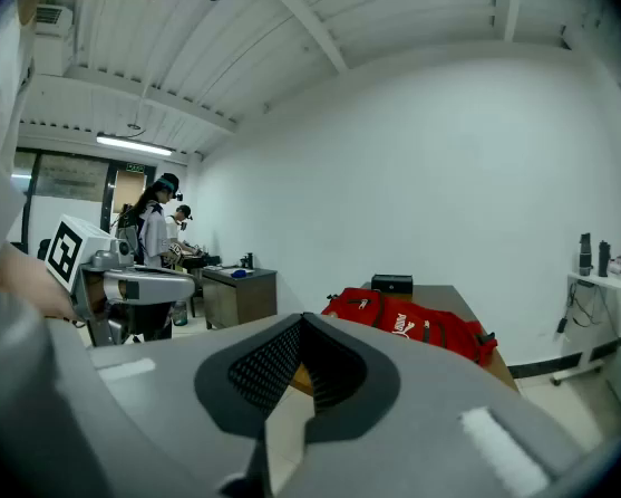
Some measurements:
distance from the surface at (254, 127) to the surface at (327, 147)? Report lengths in metres. No need to be exact. Number only. 1.3
How do the surface at (283, 93) and the surface at (395, 329) compare, which is closer to the camera? surface at (395, 329)
What's the length of the vector from the surface at (395, 329) to the surface at (283, 93)? Report lengths in metres. No need to be exact. Number only. 2.6
Along the viewing direction, how far away is the surface at (292, 120)? Report lengths in metres. No need to be exact. Number only. 1.6
Ranking the surface at (254, 127) and the surface at (308, 107) by distance from the camera, which comes out farther? surface at (254, 127)
How far is the surface at (292, 120) from the surface at (308, 107)? Report lengths in metres. No need to be exact. Number only. 0.2
How far away from the viewer does the surface at (327, 147) sit? Report lengths in metres. No need to be exact. Number only. 1.3
Depth reading at the surface at (339, 227)? Report lengths in metres. No need to be exact. Number only. 1.3
